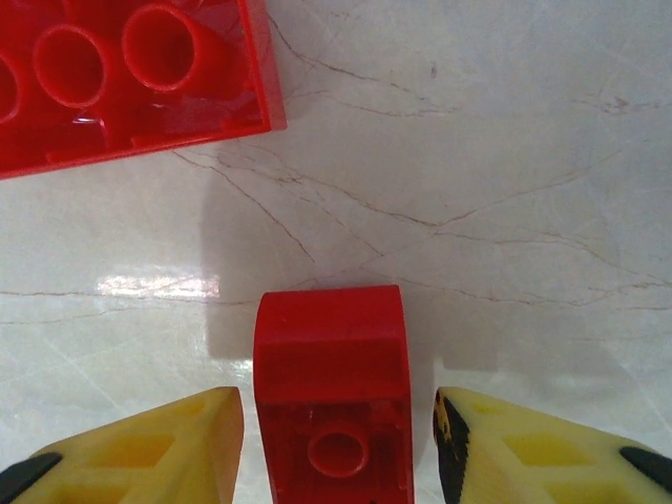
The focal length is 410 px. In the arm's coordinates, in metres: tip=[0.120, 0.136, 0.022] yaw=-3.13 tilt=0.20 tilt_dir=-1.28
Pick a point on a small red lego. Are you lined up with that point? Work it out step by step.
Small red lego: pixel (334, 358)
Where the gripper would land: (337, 408)
Error right in the picture ~ 0.000 m
Error up in the picture ~ 0.015 m
Picture right, in the arm's axes = (cos(yaw), sin(yaw)) = (cos(-3.13), sin(-3.13)) = (-1.000, -0.012)
Picture up, in the arm's axes = (-sin(yaw), cos(yaw)) = (0.012, -1.000)
Move = error right * picture right + error up * picture up = 0.000 * (-1.000, -0.012) + 0.015 * (0.012, -1.000) = (0.000, -0.015) m
Goal = tip + move = (0.120, 0.136) + (0.000, -0.015) = (0.120, 0.121) m
Distance to move = sqrt(0.000**2 + (-0.015)**2) = 0.015 m
Lined up (within 0.02 m)? 0.015 < 0.02, so yes
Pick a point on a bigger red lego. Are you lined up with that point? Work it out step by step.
Bigger red lego: pixel (127, 74)
Where the gripper would land: (337, 408)
Error right in the picture ~ -0.036 m
Error up in the picture ~ 0.069 m
Picture right, in the arm's axes = (cos(yaw), sin(yaw)) = (cos(-3.13), sin(-3.13)) = (-1.000, -0.012)
Picture up, in the arm's axes = (-sin(yaw), cos(yaw)) = (0.012, -1.000)
Move = error right * picture right + error up * picture up = -0.036 * (-1.000, -0.012) + 0.069 * (0.012, -1.000) = (0.037, -0.069) m
Goal = tip + move = (0.120, 0.136) + (0.037, -0.069) = (0.157, 0.067) m
Distance to move = sqrt(0.037**2 + (-0.069)**2) = 0.078 m
Lined up (within 0.02 m)? 0.078 >= 0.02, so no
